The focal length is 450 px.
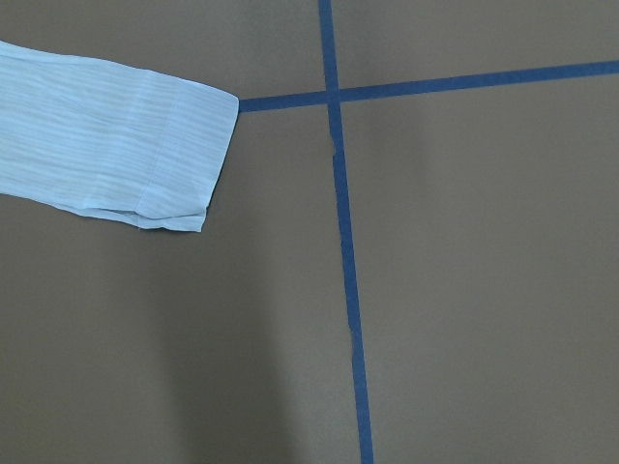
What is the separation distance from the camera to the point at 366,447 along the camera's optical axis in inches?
13.87

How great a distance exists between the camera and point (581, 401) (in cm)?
35.1

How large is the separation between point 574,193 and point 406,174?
0.133m

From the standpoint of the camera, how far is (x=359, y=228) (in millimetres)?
352

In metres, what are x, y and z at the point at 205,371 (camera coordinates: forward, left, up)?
(0.354, 0.083, -0.112)

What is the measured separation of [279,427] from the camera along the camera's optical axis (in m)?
0.353

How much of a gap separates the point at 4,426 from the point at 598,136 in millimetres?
524

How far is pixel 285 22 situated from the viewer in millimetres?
350

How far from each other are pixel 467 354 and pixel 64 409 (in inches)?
12.69

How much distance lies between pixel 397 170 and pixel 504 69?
115 millimetres

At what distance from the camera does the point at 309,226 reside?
0.352 metres

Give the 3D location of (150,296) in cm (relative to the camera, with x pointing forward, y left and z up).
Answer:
(35.3, 12.7, -5.2)

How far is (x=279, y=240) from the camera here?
0.352 metres

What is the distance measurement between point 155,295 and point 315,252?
0.430 ft

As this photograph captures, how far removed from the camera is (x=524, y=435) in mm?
351

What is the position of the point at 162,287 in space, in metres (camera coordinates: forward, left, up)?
(0.353, 0.117, -0.045)

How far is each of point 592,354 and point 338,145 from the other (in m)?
0.259

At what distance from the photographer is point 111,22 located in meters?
0.351
